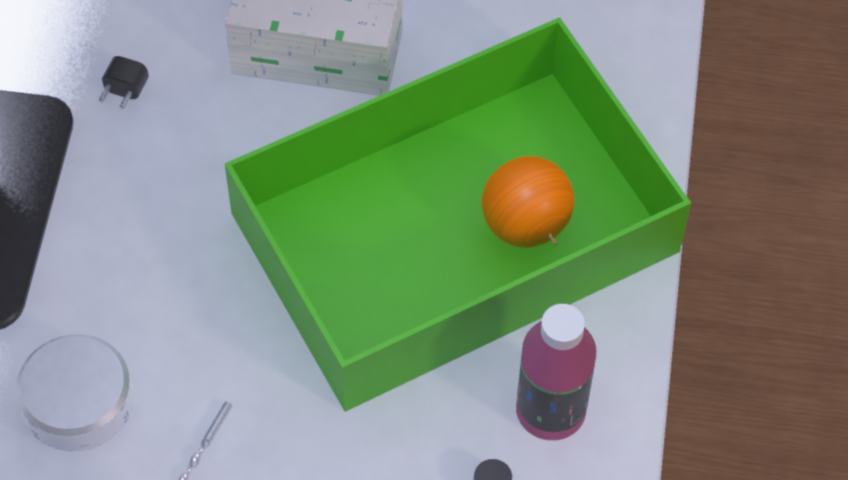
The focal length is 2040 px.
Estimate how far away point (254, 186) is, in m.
1.615
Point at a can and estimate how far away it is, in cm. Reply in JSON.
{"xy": [75, 392], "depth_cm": 151.8}
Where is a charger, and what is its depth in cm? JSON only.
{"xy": [124, 79], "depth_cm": 167.4}
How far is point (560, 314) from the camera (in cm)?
143.7
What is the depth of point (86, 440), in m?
1.515
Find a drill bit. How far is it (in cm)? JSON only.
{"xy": [207, 438], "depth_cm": 153.0}
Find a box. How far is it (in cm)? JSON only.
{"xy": [316, 42], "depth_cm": 164.7}
